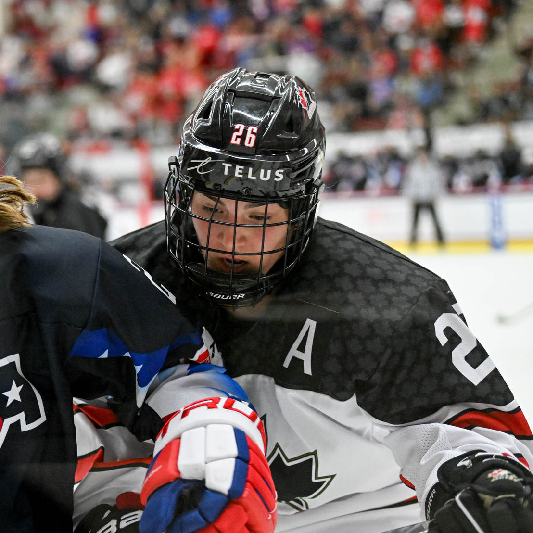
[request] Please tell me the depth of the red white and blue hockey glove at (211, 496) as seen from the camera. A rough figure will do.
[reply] 173 cm
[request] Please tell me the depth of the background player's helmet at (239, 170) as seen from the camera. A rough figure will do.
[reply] 201 cm
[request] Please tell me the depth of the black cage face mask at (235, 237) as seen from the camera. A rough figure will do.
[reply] 201 cm
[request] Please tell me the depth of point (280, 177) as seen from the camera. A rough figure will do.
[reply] 201 cm
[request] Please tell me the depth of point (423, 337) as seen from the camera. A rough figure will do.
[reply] 194 cm
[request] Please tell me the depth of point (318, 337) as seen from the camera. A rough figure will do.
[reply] 202 cm
